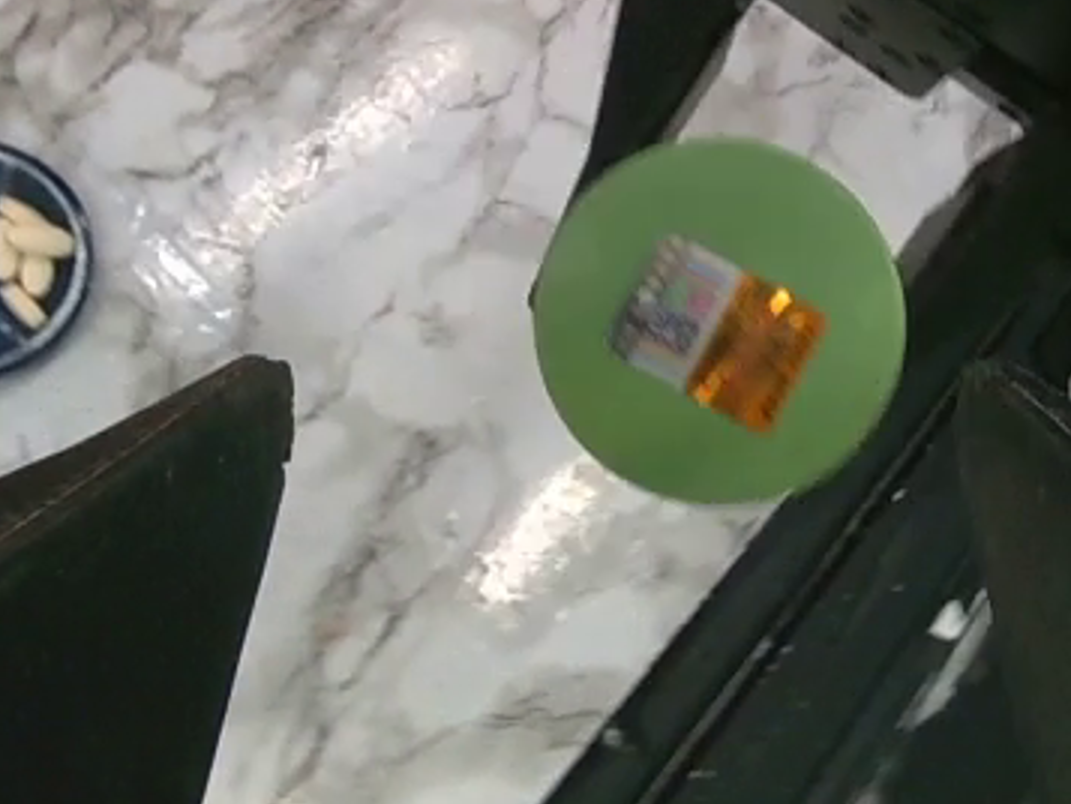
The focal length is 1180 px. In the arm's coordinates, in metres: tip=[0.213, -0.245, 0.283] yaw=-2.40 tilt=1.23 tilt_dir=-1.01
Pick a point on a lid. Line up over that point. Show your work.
Lid: pixel (718, 289)
Where the gripper would land: (600, 386)
Error right in the image ≈ 0.012 m
Error up in the image ≈ 0.012 m
Image right, in the arm's axes = (cos(yaw), sin(yaw)) = (cos(-2.40), sin(-2.40)) = (-0.737, -0.675)
Image up, in the arm's axes = (-sin(yaw), cos(yaw)) = (0.675, -0.737)
Move = error right · image right + error up · image up = 0.012 · (-0.737, -0.675) + 0.012 · (0.675, -0.737) = (-0.001, -0.017) m
Goal = tip + move = (0.213, -0.245) + (-0.001, -0.017) = (0.212, -0.262) m
Distance to move = √((-0.001)² + (-0.017)²) = 0.017 m
Already lined up (within 0.02 m)? 0.017 < 0.02, so yes
